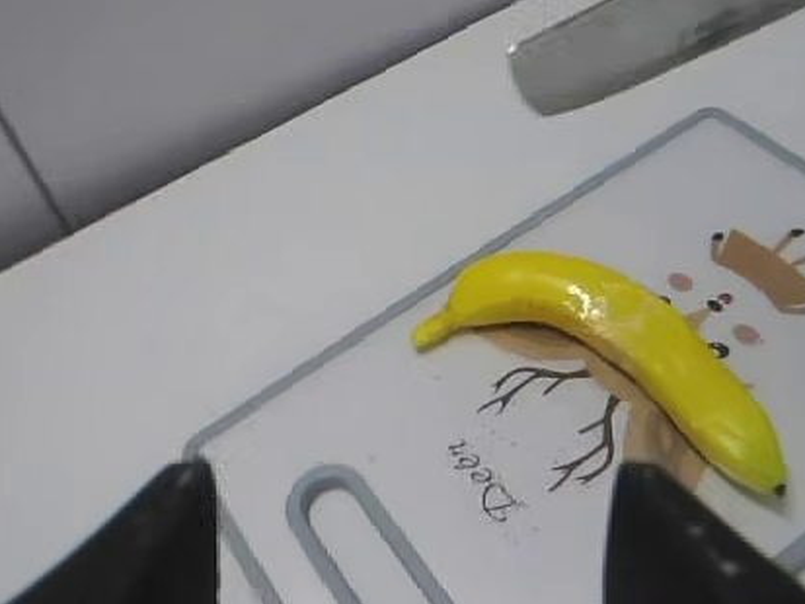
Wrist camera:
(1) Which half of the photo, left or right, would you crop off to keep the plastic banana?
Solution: left
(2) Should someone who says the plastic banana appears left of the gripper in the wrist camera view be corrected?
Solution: yes
